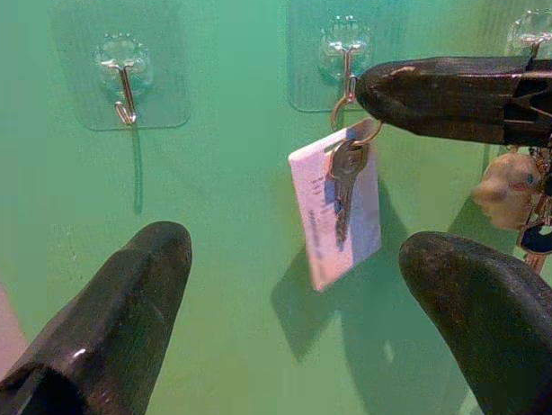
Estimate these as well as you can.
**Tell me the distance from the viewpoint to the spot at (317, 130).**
7.4 in.

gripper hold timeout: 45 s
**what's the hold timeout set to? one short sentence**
The hold timeout is 45 s.

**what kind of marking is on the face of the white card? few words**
small dark printed text

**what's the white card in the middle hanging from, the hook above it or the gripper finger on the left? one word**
hook

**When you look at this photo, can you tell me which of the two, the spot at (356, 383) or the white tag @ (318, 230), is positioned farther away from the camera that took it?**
The spot at (356, 383).

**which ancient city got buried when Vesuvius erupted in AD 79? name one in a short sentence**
Pompeii was buried by the eruption.

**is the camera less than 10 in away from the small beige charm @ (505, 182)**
Yep.

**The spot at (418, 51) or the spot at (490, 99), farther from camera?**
The spot at (418, 51).

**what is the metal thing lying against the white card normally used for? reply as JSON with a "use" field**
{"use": "opening a lock"}

